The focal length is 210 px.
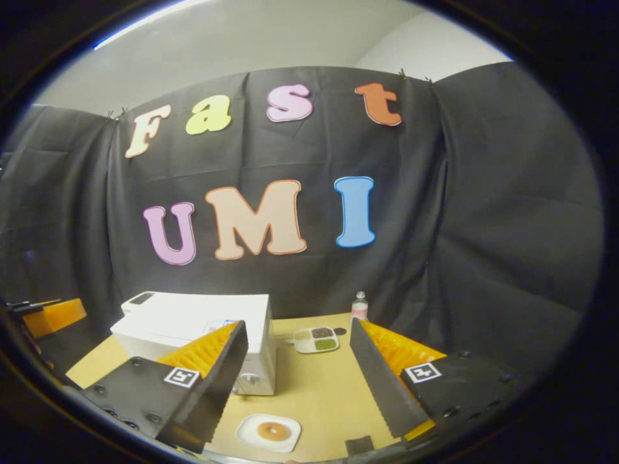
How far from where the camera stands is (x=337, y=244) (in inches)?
30.11

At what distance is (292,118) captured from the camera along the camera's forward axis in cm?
67.8

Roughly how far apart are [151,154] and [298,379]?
3.662ft

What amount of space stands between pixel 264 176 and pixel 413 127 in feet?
2.23

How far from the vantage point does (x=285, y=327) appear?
74.6cm

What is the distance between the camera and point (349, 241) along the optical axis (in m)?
0.77

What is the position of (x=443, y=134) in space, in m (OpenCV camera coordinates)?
(0.606, -0.495, 0.672)

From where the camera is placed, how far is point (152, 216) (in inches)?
27.32

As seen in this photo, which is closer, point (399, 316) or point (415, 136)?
point (415, 136)

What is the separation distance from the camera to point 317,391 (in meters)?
0.40

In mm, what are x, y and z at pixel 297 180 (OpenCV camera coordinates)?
(-41, -206, 709)

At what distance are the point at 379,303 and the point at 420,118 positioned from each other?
95.2 centimetres

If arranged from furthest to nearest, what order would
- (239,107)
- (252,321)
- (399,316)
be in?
1. (399,316)
2. (239,107)
3. (252,321)

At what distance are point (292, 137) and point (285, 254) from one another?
0.50 meters

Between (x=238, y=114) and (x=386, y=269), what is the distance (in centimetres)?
92.5

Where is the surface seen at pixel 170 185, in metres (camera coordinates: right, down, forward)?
(-0.563, -0.220, 0.683)

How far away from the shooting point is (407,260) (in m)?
0.80

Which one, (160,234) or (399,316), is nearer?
(160,234)

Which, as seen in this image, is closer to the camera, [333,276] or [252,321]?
[252,321]

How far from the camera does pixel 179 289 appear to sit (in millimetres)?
754

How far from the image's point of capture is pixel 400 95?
679 mm

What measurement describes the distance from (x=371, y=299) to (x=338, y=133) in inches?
30.45

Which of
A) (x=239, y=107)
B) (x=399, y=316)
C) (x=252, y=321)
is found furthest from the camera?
(x=399, y=316)
